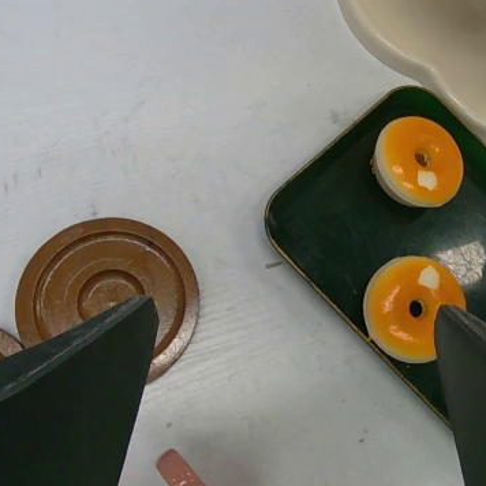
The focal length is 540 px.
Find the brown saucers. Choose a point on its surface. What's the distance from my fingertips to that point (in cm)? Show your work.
Where the fingertips would meet: pixel (293, 314), depth ≈ 14.9 cm
Brown saucers: pixel (108, 287), depth ≈ 34.0 cm
Forward = object depth − fingertip depth = 34.0 − 14.9 = 19.1 cm
Right of the fingertips ≈ -12.4 cm
Down from the fingertips ≈ 0.5 cm
Total distance = √(forward² + right² + down²) = √(19.1² + (-12.4)² + 0.5²) = 22.8 cm
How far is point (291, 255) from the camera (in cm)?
37.1
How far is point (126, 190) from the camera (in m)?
0.359
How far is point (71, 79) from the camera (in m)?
0.370
